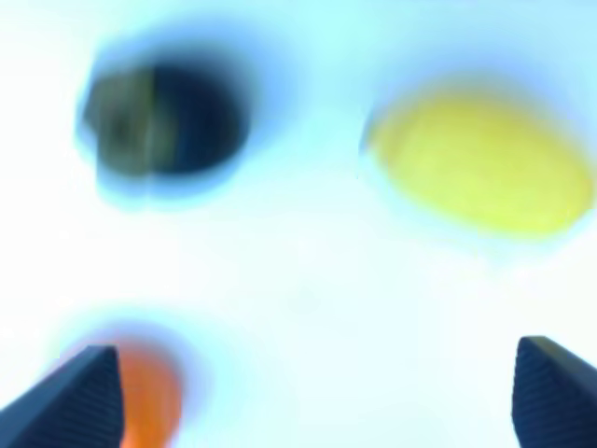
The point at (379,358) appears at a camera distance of 0.290 meters.
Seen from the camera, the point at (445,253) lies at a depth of 0.267 meters.
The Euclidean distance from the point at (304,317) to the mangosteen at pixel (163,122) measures 0.128 meters.
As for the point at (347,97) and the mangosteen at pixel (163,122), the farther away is the point at (347,97).
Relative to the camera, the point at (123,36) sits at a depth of 0.242 meters.
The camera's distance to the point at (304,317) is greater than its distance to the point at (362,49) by 0.046 meters.
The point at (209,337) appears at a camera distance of 0.291 meters.
